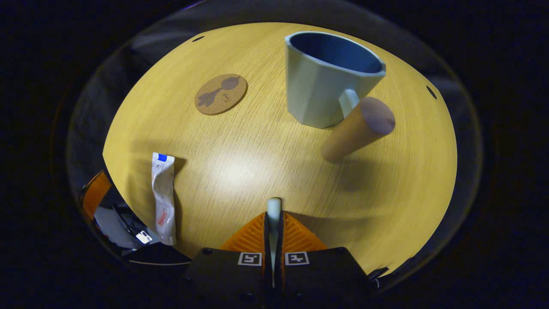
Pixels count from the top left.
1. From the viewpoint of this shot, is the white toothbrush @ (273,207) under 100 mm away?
No.
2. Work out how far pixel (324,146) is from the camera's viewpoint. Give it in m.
0.123 m.
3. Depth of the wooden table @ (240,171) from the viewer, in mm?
149 mm.
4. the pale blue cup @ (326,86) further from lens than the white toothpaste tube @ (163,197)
No.
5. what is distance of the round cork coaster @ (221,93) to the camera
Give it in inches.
6.7 in.
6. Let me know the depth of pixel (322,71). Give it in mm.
61 mm.
